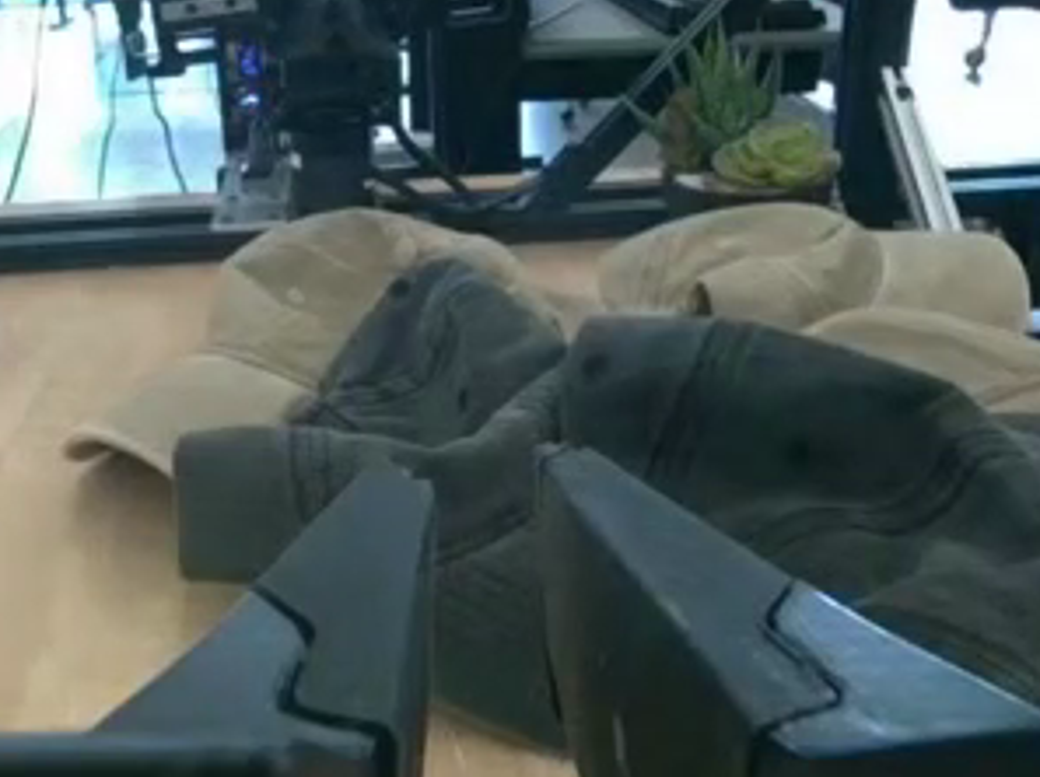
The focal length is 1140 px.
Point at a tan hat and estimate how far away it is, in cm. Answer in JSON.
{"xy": [768, 264], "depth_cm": 55.1}
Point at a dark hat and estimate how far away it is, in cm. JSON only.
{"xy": [1027, 537], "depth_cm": 29.1}
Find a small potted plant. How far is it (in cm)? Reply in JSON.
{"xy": [747, 159], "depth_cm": 68.2}
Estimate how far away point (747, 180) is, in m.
0.67
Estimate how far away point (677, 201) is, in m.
0.71
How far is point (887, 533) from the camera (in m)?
0.32
